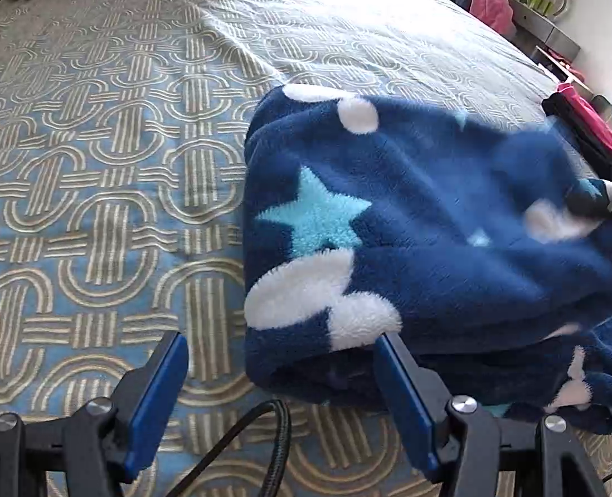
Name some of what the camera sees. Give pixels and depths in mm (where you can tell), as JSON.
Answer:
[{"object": "bedspread", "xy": [44, 178], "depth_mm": 200}, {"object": "folded fleece pants", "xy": [406, 233]}]

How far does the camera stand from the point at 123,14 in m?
0.37

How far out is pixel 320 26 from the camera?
42.4cm

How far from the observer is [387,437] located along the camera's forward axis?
0.519 ft

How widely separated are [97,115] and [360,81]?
0.898 ft

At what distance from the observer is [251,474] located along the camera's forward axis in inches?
5.48

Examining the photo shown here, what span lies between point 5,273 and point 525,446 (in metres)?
0.26

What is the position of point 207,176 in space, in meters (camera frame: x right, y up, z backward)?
(-0.070, 0.052, -0.236)

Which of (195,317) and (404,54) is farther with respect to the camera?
(404,54)

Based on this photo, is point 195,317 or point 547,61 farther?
point 547,61

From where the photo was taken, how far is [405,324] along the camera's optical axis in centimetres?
12.5

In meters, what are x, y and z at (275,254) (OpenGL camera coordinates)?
(-0.012, -0.002, -0.139)

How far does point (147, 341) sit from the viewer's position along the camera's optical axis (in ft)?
0.54

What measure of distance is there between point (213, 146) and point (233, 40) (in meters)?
0.19

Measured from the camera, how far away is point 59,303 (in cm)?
15.9

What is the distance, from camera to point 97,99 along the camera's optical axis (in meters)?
0.26

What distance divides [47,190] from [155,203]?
0.09 metres
